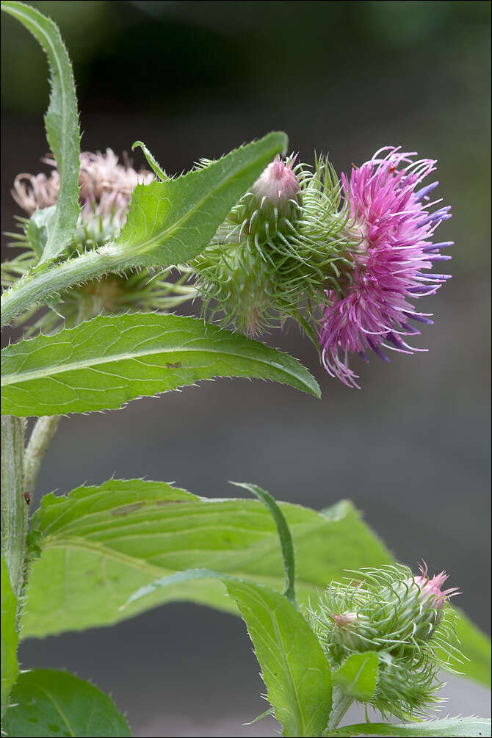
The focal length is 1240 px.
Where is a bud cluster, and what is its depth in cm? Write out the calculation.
Location: (277, 248)
Edge pixels: (223, 323), (331, 169)
Apparent span = sqrt((331 - 223)^2 + (323 - 169)^2) = 188 px
Physical span ≈ 1.9 cm
Depth = focal length * physical span / apparent span = 1240 * 1.9 / 188 = 12.5 cm
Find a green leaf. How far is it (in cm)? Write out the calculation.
Location: (169, 545)
Edge pixels: (33, 562), (372, 536)
Apparent span = sqrt((372 - 33)^2 + (562 - 536)^2) = 340 px
Physical span ≈ 4.2 cm
Depth = focal length * physical span / apparent span = 1240 * 4.2 / 340 = 15.3 cm
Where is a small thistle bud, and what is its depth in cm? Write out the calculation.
Location: (391, 632)
Edge pixels: (351, 582), (437, 700)
Apparent span = sqrt((437 - 351)^2 + (700 - 582)^2) = 146 px
Physical span ≈ 1.4 cm
Depth = focal length * physical span / apparent span = 1240 * 1.4 / 146 = 11.9 cm
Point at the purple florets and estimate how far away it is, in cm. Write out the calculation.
Location: (384, 260)
Edge pixels: (353, 386), (408, 153)
Apparent span = sqrt((408 - 353)^2 + (386 - 153)^2) = 239 px
Physical span ≈ 2.5 cm
Depth = focal length * physical span / apparent span = 1240 * 2.5 / 239 = 13.0 cm
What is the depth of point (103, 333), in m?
0.122
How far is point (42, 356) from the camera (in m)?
0.122
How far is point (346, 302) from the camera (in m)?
0.130
